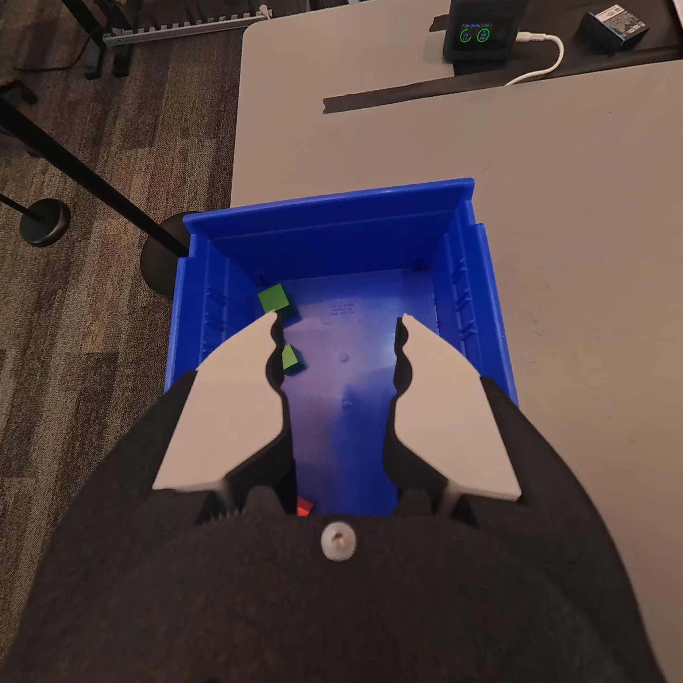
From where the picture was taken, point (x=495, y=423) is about 76 millimeters away.
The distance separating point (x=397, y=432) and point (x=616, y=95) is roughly 461 millimeters.
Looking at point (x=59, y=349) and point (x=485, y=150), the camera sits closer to point (x=485, y=150).
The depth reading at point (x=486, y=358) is 187 millimeters.
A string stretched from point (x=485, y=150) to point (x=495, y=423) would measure 349 millimeters.
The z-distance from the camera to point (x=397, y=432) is 73 millimeters.
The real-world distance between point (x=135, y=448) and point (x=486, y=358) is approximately 185 millimeters.
